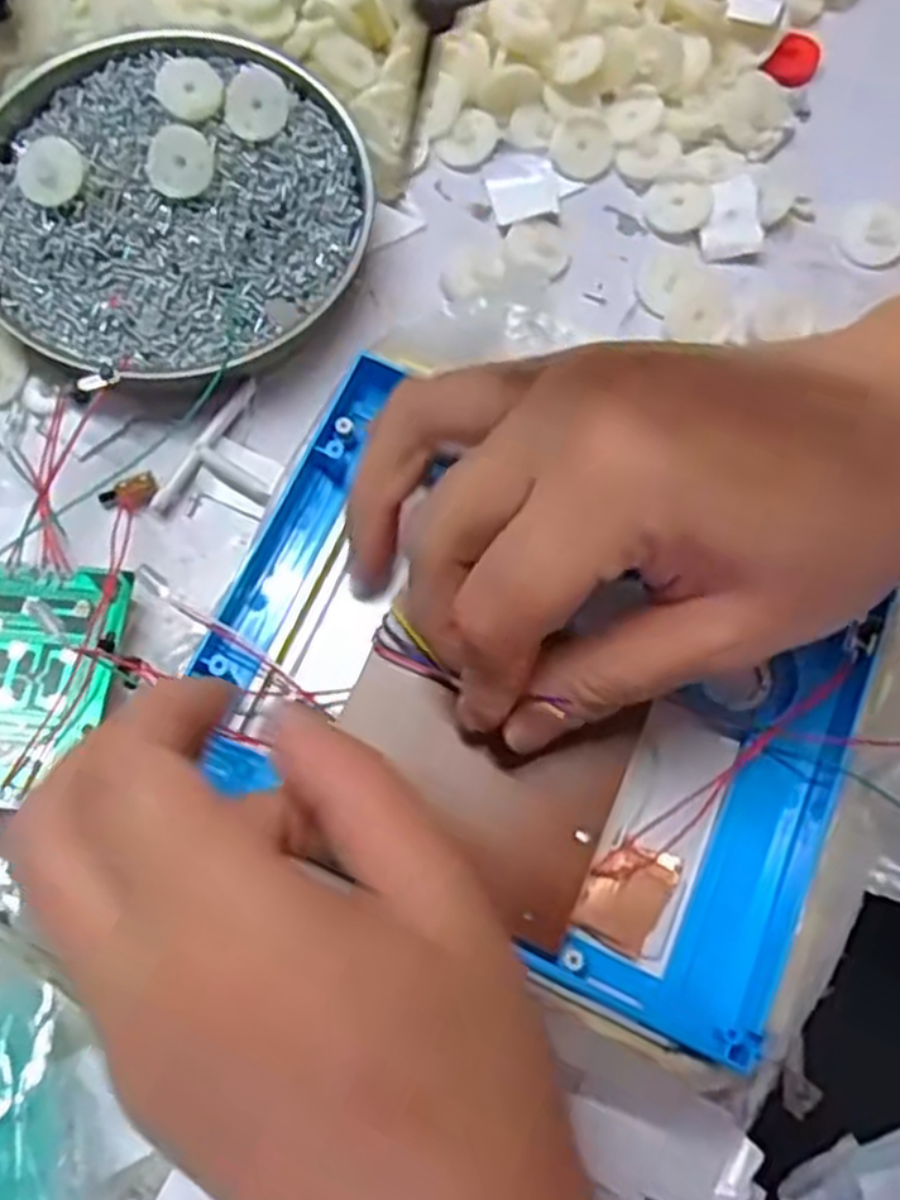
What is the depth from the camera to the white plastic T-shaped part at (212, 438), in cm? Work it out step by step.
Edges: (253, 379), (254, 504)
Physical size parallel to the image plane ≈ 4.0 cm
Apparent size = sqrt((254 - 253)^2 + (504 - 379)^2) = 125 px
Focal length ≈ 980 px
Depth = focal length * physical size / apparent size = 980 * 4.0 / 125 = 31.4 cm
